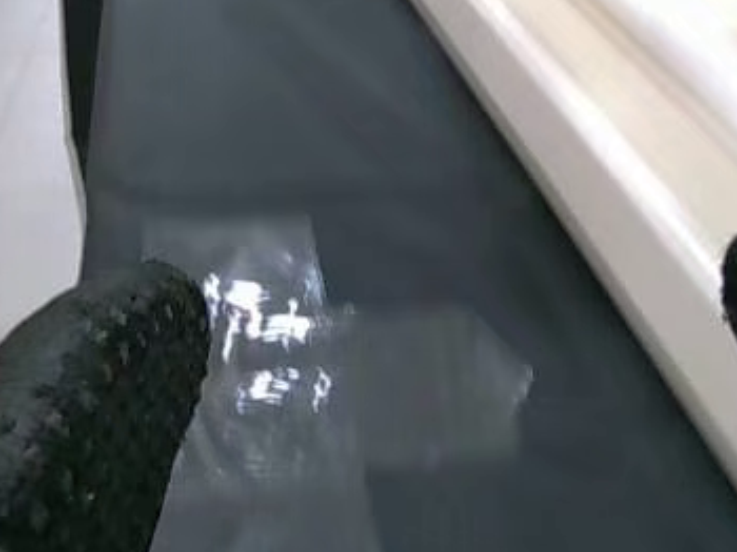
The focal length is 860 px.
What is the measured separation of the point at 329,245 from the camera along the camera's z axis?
0.319 m

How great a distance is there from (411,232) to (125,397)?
25.5 centimetres

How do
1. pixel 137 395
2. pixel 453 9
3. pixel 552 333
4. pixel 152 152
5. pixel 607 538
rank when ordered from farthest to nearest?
pixel 453 9 > pixel 152 152 > pixel 552 333 > pixel 607 538 > pixel 137 395

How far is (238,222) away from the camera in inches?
12.71

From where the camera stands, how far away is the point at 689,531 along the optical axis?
9.37 inches

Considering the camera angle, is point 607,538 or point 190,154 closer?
point 607,538

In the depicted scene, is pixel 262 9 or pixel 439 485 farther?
pixel 262 9

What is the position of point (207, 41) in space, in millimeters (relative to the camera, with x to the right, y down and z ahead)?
(-82, -120, 434)

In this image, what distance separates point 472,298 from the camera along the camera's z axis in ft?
0.999

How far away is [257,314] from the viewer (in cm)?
28.6

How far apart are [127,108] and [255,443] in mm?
193

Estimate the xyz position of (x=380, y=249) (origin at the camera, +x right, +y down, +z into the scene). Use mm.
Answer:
(5, -10, 320)

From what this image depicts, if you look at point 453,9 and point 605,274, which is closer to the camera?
point 605,274

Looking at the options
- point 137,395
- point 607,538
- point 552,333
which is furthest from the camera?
point 552,333

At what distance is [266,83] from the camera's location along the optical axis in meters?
0.407

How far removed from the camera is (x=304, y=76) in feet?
1.367

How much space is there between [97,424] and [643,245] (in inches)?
9.60

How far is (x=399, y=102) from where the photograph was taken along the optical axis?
1.337 ft

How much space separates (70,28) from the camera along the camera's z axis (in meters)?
0.844

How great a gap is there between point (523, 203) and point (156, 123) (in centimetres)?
16.1

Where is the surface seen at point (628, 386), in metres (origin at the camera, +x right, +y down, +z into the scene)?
(0.086, 0.036, 0.280)

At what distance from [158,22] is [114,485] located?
0.407 metres

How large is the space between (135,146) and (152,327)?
0.928 ft
